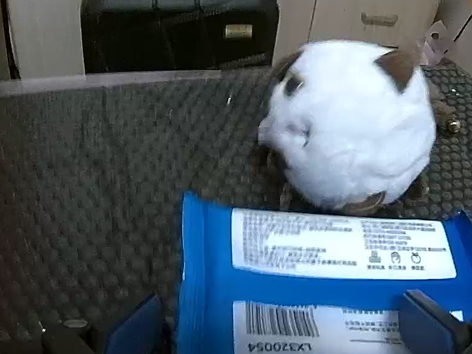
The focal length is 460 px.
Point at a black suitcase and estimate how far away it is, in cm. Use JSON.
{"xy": [143, 19], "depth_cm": 69.7}
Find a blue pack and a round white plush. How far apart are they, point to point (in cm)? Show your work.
Blue pack: at (281, 297), depth ≈ 15.4 cm
Round white plush: at (349, 137), depth ≈ 17.4 cm
Offset in the image plane ≈ 6.3 cm
Depth offset = 17.4 - 15.4 = 2.0 cm
Total distance = √(offset in the image plane² + depth offset²) = √(6.3² + 2.0²) = 6.6 cm
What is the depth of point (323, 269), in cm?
16.5
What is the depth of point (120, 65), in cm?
74.0
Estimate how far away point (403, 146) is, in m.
0.175
